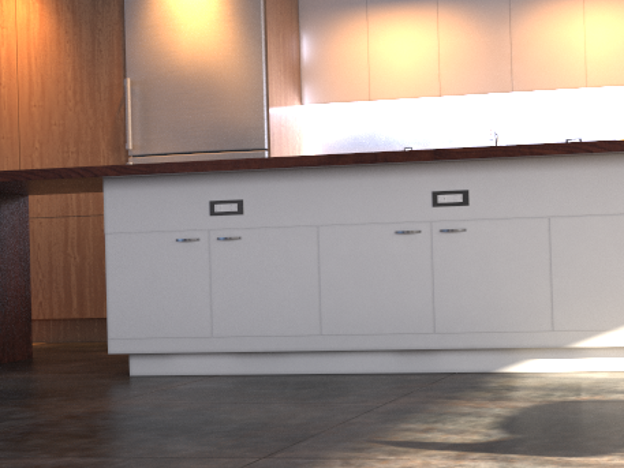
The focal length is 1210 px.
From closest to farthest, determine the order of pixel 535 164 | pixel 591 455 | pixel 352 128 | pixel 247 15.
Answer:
pixel 591 455
pixel 535 164
pixel 247 15
pixel 352 128

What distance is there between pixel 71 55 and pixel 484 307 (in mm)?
4162

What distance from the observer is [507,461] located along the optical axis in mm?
2999

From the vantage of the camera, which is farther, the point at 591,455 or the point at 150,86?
the point at 150,86

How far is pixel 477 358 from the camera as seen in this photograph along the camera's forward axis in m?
5.18

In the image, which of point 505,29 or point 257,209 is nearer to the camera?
point 257,209

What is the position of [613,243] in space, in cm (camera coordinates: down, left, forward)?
(4, -125, 491)

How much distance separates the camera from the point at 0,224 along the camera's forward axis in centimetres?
685

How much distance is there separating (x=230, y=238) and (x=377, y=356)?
0.85m

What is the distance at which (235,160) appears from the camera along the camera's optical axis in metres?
5.39

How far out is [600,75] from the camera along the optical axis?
754cm

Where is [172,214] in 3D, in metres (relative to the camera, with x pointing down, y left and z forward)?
(-0.09, 0.62, 5.63)

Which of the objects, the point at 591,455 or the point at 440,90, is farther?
the point at 440,90

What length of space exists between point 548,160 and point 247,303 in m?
1.49

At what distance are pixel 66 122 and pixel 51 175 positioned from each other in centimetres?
263

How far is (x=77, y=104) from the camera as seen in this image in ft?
27.0

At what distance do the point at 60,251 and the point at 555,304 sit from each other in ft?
13.8

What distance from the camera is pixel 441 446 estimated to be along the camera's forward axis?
3.28 metres

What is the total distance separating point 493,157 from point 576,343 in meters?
0.85

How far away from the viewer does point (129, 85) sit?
8.01 metres

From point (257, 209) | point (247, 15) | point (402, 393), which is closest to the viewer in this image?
point (402, 393)

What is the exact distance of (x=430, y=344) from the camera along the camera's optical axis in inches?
205

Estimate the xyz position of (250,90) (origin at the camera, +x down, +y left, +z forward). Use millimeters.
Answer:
(-902, 378, 7755)
